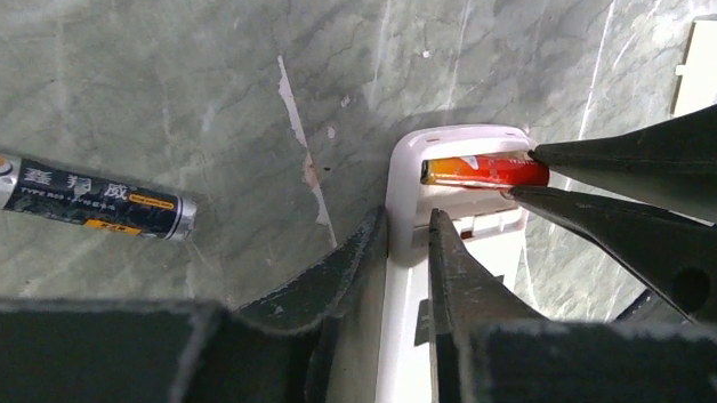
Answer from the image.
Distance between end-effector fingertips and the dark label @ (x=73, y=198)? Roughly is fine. approx. 3 inches
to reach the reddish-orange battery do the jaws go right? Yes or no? yes
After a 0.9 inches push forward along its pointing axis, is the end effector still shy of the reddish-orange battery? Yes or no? no
